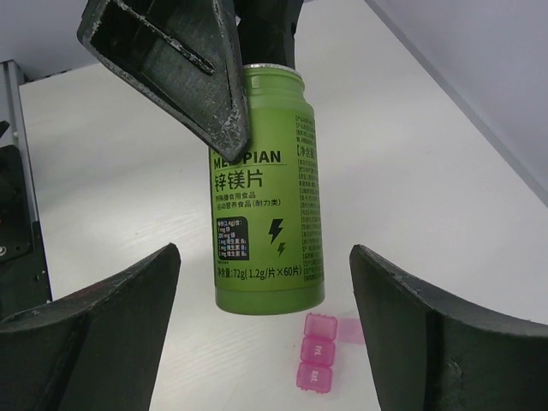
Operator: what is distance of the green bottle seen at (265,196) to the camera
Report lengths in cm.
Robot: The green bottle seen at (265,196) sits about 13.2 cm away.
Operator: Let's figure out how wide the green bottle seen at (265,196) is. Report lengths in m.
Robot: My estimate is 0.046 m.
